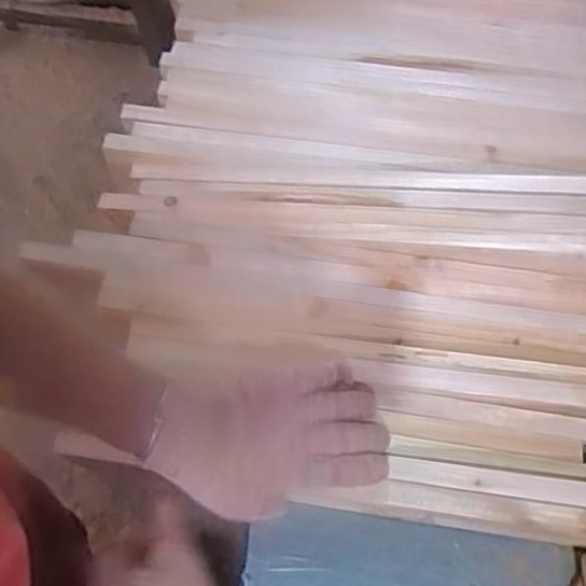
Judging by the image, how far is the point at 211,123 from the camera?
2.289 feet

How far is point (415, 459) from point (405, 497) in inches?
1.23

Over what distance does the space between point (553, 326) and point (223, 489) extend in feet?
1.05

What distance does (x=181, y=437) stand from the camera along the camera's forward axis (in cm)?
49.5

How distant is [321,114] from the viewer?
69.2 cm

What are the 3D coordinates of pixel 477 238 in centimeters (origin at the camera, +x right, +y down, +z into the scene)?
(16.7, -4.9, 58.8)

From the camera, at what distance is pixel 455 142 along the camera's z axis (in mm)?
667

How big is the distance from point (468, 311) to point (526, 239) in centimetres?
8.2

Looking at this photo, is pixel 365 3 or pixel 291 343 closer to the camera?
pixel 291 343

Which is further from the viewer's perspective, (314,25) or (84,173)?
(84,173)

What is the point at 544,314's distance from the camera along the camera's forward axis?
1.939 ft

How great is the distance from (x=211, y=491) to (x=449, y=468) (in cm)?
19.1

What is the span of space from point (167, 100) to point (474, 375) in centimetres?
43.2

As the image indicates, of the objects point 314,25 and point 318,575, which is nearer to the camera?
point 318,575

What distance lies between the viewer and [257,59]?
2.397ft

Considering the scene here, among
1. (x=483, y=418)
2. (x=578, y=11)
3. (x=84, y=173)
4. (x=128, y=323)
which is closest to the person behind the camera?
(x=483, y=418)

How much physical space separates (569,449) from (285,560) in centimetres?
26.3

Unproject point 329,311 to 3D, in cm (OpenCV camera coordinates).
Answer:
(3.3, 1.7, 60.2)

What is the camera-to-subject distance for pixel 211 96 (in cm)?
71.4

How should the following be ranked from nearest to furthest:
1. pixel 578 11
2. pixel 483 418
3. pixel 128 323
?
1. pixel 483 418
2. pixel 128 323
3. pixel 578 11

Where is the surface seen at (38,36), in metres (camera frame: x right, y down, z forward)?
(-0.736, -0.745, 1.948)

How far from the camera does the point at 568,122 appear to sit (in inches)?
26.57

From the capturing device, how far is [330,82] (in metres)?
0.71
